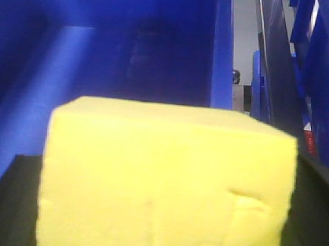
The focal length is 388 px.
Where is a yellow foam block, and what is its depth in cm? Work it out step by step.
Pixel: (168, 189)
Opposite edges: (40, 184), (289, 201)
Span in pixels = sqrt((289 - 40)^2 + (201 - 184)^2) = 250 px
Actual span: about 5.2 cm
Depth = focal length * actual span / span in pixels = 388 * 5.2 / 250 = 8.1 cm
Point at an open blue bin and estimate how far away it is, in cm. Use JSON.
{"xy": [137, 17], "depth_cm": 65.7}
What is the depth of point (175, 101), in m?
0.550
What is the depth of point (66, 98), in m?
0.559
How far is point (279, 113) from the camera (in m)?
0.482
